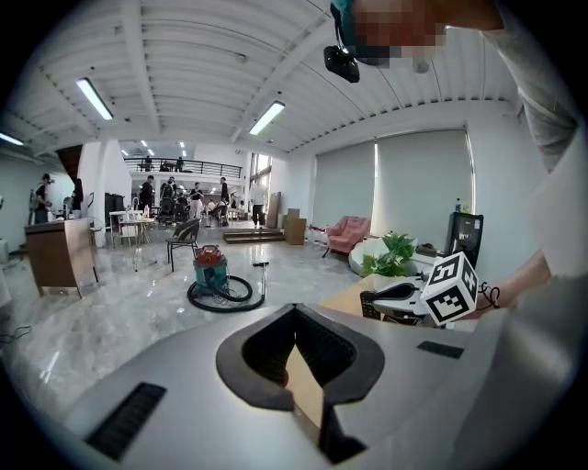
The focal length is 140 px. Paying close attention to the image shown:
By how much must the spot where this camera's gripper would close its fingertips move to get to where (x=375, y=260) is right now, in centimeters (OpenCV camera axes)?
(42.9, 6.8, 55.4)

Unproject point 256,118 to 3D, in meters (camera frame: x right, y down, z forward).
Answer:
(-0.756, -2.548, 2.409)

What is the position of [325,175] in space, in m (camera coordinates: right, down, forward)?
(0.884, -1.621, 3.432)

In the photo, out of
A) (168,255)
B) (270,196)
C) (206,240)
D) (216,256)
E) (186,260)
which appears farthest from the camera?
(270,196)

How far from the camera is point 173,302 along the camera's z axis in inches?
37.34

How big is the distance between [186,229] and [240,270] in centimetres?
91.0

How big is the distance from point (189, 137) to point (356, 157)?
4.004 m

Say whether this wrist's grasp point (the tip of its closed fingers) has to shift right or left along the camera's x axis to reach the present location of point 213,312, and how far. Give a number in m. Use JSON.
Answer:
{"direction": "left", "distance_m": 0.641}

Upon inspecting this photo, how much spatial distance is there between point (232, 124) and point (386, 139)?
3.228m

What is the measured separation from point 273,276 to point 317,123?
3.223m

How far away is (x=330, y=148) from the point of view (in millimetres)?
3051

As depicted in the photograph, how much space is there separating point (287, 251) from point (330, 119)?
9.771 ft

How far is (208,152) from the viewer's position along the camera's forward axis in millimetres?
4331

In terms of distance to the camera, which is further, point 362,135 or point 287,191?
point 287,191

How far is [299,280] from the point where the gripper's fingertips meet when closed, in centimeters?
166.9

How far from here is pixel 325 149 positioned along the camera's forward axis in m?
3.135

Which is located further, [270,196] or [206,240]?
[270,196]

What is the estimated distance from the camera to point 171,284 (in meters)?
1.209

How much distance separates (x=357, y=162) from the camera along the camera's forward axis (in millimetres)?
2691

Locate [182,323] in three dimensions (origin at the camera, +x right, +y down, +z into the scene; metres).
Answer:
(-0.803, 0.635, 0.764)

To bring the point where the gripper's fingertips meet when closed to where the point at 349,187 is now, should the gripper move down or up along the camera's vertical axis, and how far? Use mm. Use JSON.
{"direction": "up", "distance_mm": 1178}

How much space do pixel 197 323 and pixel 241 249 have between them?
2.086 metres

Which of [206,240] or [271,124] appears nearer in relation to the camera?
[271,124]

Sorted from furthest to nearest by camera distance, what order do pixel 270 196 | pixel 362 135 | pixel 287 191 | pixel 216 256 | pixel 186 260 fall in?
pixel 270 196, pixel 287 191, pixel 362 135, pixel 186 260, pixel 216 256

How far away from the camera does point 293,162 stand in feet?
13.411

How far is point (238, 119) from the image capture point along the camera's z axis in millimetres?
2401

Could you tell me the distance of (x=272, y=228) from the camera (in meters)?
4.730
